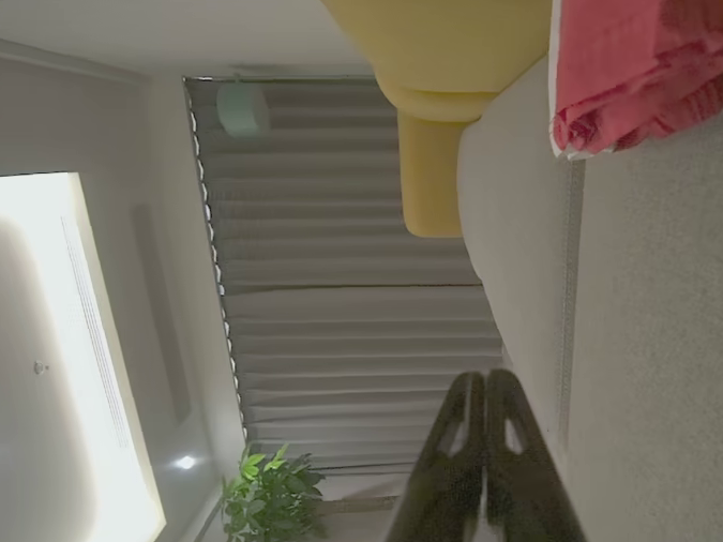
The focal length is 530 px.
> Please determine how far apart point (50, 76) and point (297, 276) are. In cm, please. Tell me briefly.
approx 173 centimeters
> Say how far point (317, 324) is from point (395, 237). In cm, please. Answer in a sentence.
The distance is about 87 centimeters.
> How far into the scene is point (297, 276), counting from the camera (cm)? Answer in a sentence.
Its depth is about 404 centimeters.
